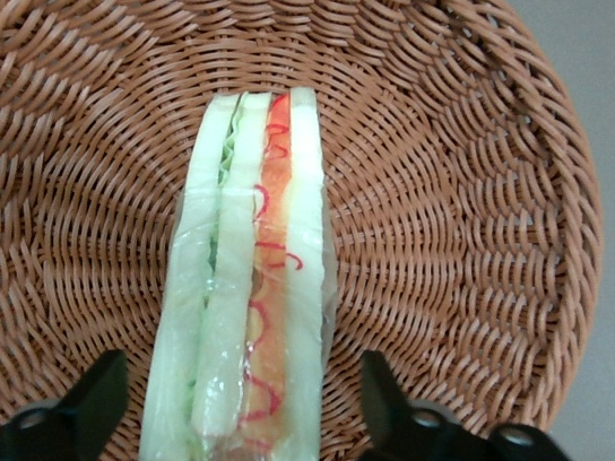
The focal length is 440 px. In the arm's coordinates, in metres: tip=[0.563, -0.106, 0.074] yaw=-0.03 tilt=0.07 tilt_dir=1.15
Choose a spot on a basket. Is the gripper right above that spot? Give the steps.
Basket: at (62, 101)
Where the gripper would land: (247, 360)
Offset right in the picture ~ -0.087 m
Offset up in the picture ~ 0.104 m
Picture right, in the arm's axes = (cos(yaw), sin(yaw)) = (cos(-0.03), sin(-0.03)) = (1.000, -0.030)
Picture up, in the arm's axes = (-sin(yaw), cos(yaw)) = (0.030, 1.000)
Move = offset right * picture right + offset up * picture up = -0.087 * (1.000, -0.030) + 0.104 * (0.030, 1.000) = (-0.084, 0.107) m
New position = tip + move = (0.563, -0.106) + (-0.084, 0.107) = (0.479, 0.001) m
Length of the move = sqrt((-0.084)**2 + 0.107**2) = 0.136 m
Lined up (within 0.02 m)? 0.136 >= 0.02, so no
